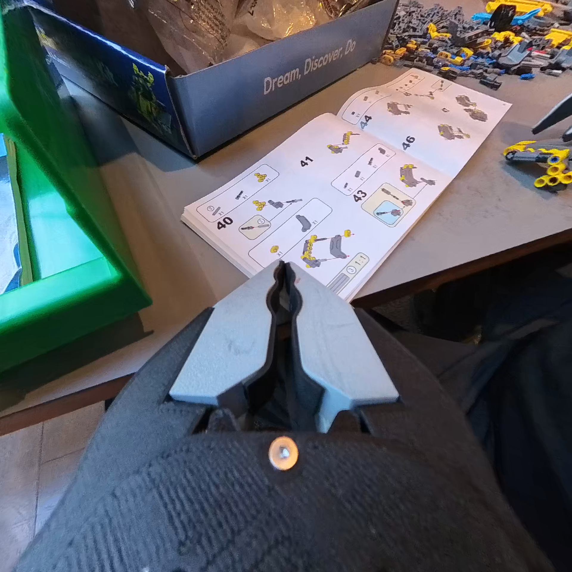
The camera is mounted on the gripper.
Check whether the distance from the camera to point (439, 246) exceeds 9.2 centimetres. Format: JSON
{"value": true}
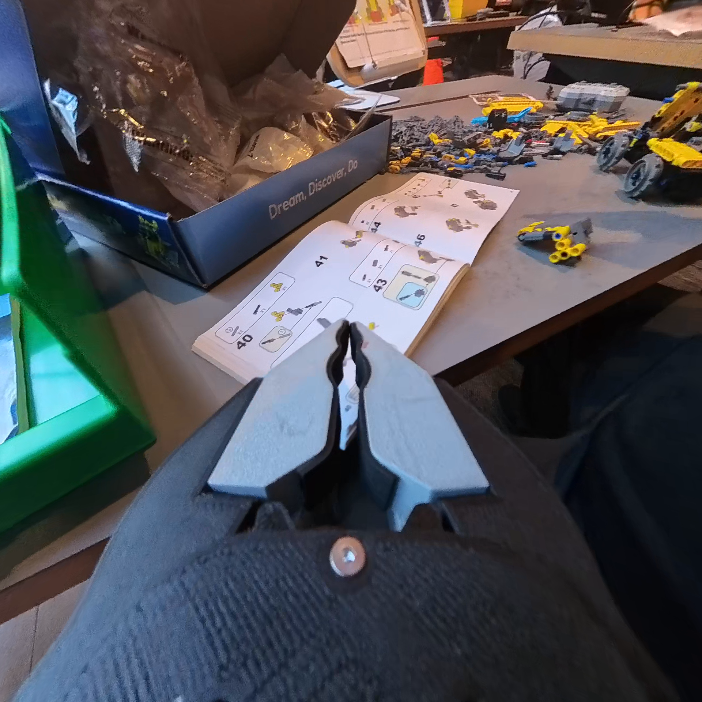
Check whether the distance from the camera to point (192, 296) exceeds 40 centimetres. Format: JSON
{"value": false}
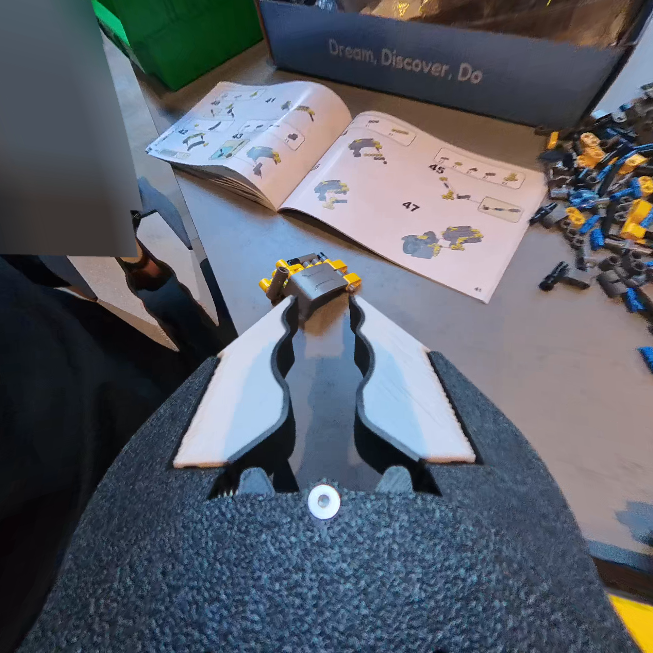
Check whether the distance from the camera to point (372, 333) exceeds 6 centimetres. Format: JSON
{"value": true}
